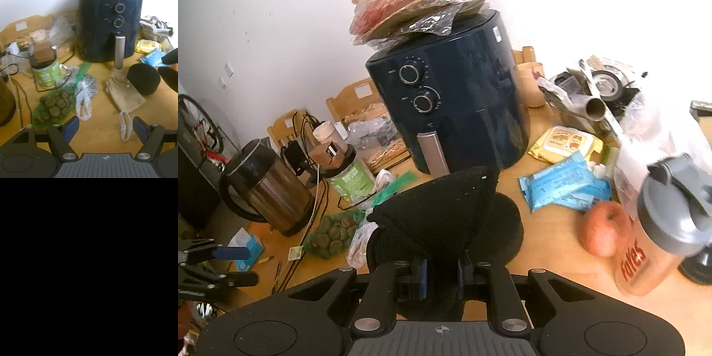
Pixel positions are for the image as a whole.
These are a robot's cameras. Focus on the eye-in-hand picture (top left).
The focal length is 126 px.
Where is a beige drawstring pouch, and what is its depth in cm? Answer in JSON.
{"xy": [125, 95], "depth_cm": 39.3}
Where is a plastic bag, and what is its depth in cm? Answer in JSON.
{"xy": [85, 93], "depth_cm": 38.2}
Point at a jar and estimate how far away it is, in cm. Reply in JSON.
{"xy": [46, 71], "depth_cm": 35.4}
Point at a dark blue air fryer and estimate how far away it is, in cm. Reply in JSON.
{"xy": [110, 27], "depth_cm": 37.5}
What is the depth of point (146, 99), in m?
0.412
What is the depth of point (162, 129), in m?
0.092
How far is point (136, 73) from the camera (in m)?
0.423
